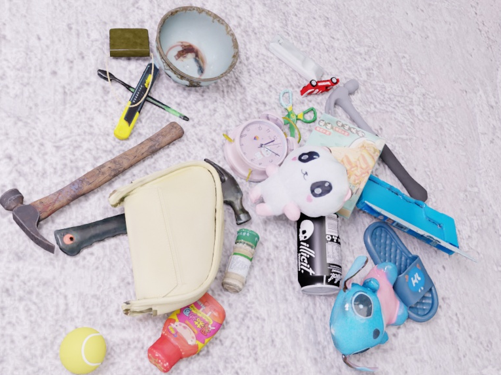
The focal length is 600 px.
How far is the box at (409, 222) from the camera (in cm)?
120.7
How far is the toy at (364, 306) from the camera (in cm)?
107.7
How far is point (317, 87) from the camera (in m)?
1.274
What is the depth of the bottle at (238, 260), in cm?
104.7
